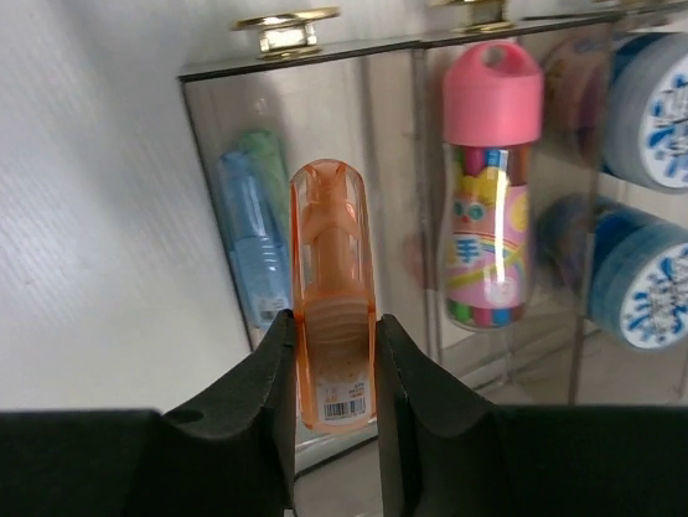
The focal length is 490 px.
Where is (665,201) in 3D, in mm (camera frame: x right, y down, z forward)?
(204, -36, 305)

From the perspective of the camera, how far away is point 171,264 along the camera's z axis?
0.232 metres

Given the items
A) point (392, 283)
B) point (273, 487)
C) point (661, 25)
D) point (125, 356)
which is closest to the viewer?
point (273, 487)

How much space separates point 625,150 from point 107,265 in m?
0.231

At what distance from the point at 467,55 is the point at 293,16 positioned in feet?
0.263

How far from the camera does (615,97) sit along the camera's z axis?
197 millimetres

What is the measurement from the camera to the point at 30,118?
0.191 m

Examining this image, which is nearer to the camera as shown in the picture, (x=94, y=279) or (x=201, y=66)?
(x=201, y=66)

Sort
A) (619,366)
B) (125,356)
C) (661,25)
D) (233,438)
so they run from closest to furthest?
(233,438) → (661,25) → (125,356) → (619,366)

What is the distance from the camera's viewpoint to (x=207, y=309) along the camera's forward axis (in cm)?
24.7

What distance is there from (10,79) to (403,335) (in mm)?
178

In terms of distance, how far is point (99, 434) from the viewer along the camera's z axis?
3.3cm

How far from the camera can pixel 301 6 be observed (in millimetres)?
203

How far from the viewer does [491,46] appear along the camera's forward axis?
207mm

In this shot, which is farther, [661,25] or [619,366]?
[619,366]

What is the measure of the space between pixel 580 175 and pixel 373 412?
15.3 cm

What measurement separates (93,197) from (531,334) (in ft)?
0.891

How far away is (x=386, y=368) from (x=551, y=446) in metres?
0.073

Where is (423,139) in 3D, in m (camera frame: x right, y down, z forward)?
(0.039, -0.059, 0.241)

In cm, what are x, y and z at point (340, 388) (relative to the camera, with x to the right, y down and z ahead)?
(-0.1, 3.8, 14.1)

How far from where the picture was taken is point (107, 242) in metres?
0.219

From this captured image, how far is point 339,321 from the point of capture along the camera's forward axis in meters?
0.132
